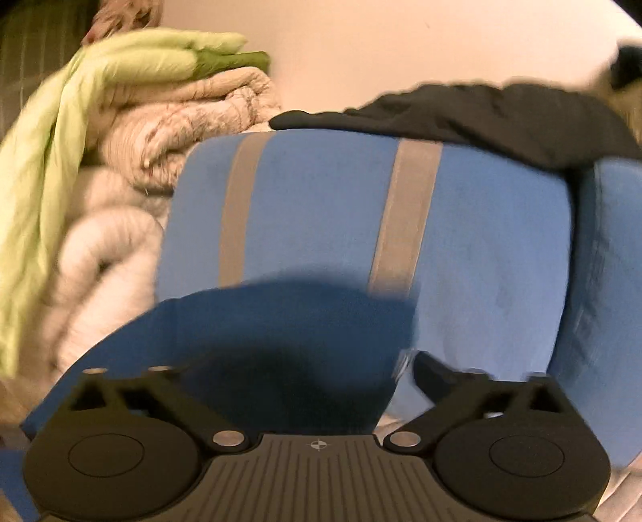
(1) Quick check: how far is the surface at <248, 146> from the dark cloth near <482, 117>? A rough figure will do. Reply in plain English.
Solution: The straight-line distance between the surface at <248, 146> and the dark cloth near <482, 117> is 28 cm.
(2) the depth at the surface at <185, 192>? A rough figure will do. Reply in plain English.
Solution: Relative to the camera, the surface at <185, 192> sits at a depth of 42 cm.
(3) depth of the dark cloth near <482, 117>
A rough figure will do. Reply in plain English.
Solution: The camera's distance to the dark cloth near <482, 117> comes out to 24 cm.
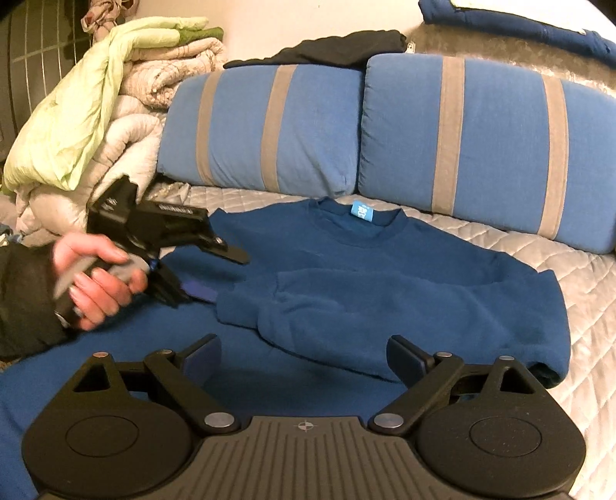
(4) Quick check: how far is the surface at <188, 218> from the dark blue sweatshirt near <385, 276>? A rough figure will do. Reply in plain English.
Solution: The straight-line distance between the surface at <188, 218> and the dark blue sweatshirt near <385, 276> is 23 cm.
(5) the depth at the dark blue sweatshirt near <385, 276>? A rough figure will do. Reply in plain English.
Solution: Relative to the camera, the dark blue sweatshirt near <385, 276> sits at a depth of 33 cm.
(6) depth of the surface at <260, 326>
A rough figure will do. Reply in plain English.
Solution: The camera's distance to the surface at <260, 326> comes out to 30 cm.
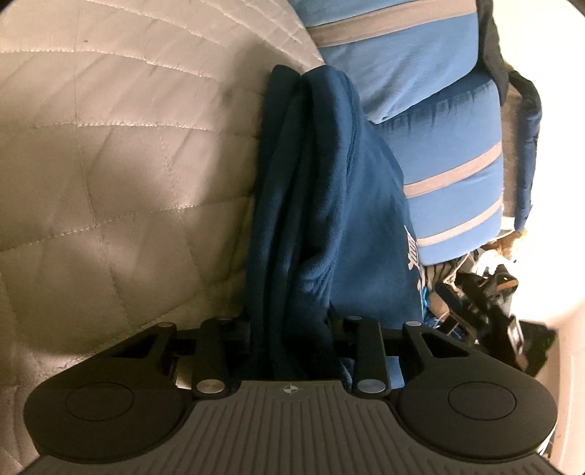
(7) Quick check: how far is the surface at <284, 230> from the quilted cover near <110, 164>? A rough figure will do. Reply in plain English.
Solution: The straight-line distance between the surface at <284, 230> and the quilted cover near <110, 164> is 9 cm.
(8) the depth at the quilted cover near <110, 164>? A rough figure will do. Reply in plain English.
Solution: Relative to the camera, the quilted cover near <110, 164> sits at a depth of 9 cm.
(9) depth of the T-shirt near <311, 205>
A rough figure will do. Reply in plain English.
Solution: The camera's distance to the T-shirt near <311, 205> comes out to 14 cm.
